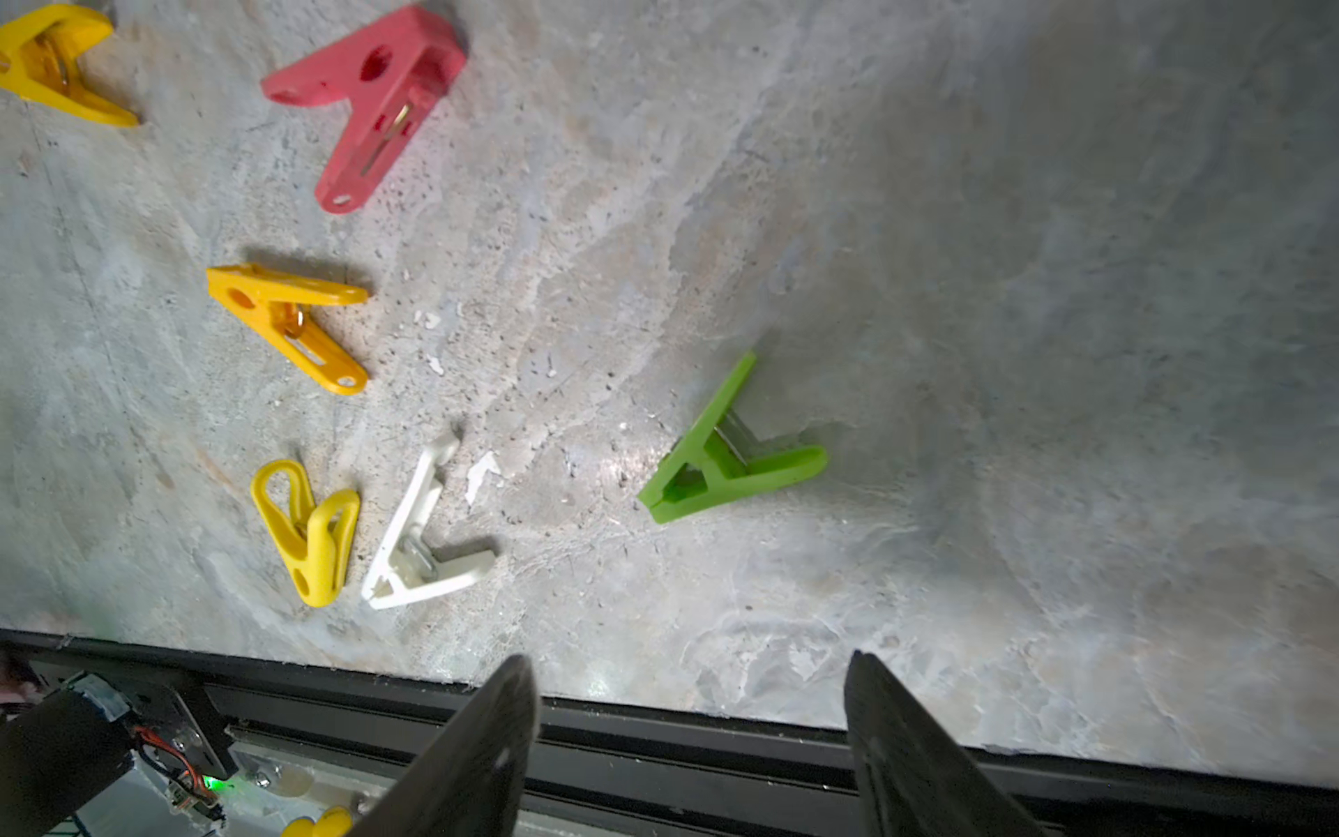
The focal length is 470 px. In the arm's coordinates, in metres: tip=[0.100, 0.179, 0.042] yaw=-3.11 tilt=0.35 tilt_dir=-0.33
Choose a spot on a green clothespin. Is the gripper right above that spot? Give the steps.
Green clothespin: at (704, 478)
Going straight down, the gripper lands at: (729, 560)
Offset right in the image ~ -0.006 m
Offset up in the image ~ 0.026 m
Image right, in the arm's axes = (cos(yaw), sin(yaw)) = (cos(-3.11), sin(-3.11)) = (-1.000, -0.032)
Image up, in the arm's axes = (-sin(yaw), cos(yaw)) = (0.032, -1.000)
Move = offset right * image right + offset up * image up = -0.006 * (-1.000, -0.032) + 0.026 * (0.032, -1.000) = (0.007, -0.026) m
New position = tip + move = (0.100, 0.179) + (0.007, -0.026) = (0.107, 0.153) m
Distance to move = sqrt(0.007**2 + (-0.026)**2) = 0.027 m
Lined up (within 0.02 m)? 0.027 >= 0.02, so no
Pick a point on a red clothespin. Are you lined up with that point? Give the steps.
Red clothespin: at (392, 68)
Going straight down, the gripper lands at: (729, 560)
Offset right in the image ~ -0.081 m
Offset up in the image ~ 0.113 m
Image right, in the arm's axes = (cos(yaw), sin(yaw)) = (cos(-3.11), sin(-3.11)) = (-1.000, -0.032)
Image up, in the arm's axes = (-sin(yaw), cos(yaw)) = (0.032, -1.000)
Move = offset right * image right + offset up * image up = -0.081 * (-1.000, -0.032) + 0.113 * (0.032, -1.000) = (0.085, -0.110) m
New position = tip + move = (0.100, 0.179) + (0.085, -0.110) = (0.185, 0.069) m
Distance to move = sqrt(0.085**2 + (-0.110)**2) = 0.139 m
Lined up (within 0.02 m)? 0.139 >= 0.02, so no
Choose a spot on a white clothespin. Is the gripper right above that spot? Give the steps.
White clothespin: at (406, 577)
Going straight down, the gripper lands at: (729, 560)
Offset right in the image ~ -0.108 m
Offset up in the image ~ -0.023 m
Image right, in the arm's axes = (cos(yaw), sin(yaw)) = (cos(-3.11), sin(-3.11)) = (-1.000, -0.032)
Image up, in the arm's axes = (-sin(yaw), cos(yaw)) = (0.032, -1.000)
Move = offset right * image right + offset up * image up = -0.108 * (-1.000, -0.032) + (-0.023) * (0.032, -1.000) = (0.107, 0.026) m
New position = tip + move = (0.100, 0.179) + (0.107, 0.026) = (0.207, 0.205) m
Distance to move = sqrt(0.107**2 + 0.026**2) = 0.110 m
Lined up (within 0.02 m)? 0.110 >= 0.02, so no
